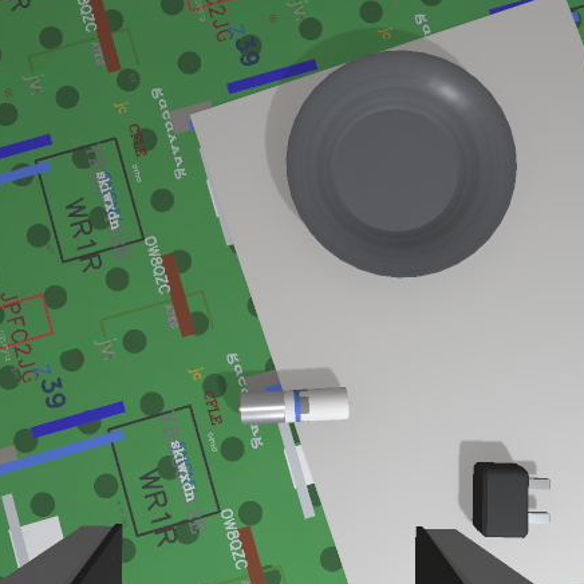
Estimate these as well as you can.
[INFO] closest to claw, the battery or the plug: the battery
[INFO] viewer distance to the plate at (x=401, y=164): 37 centimeters
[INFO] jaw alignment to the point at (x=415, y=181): right: 10 centimeters / up: 15 centimeters
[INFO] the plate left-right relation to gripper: right
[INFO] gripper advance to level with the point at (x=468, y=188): 25 centimeters
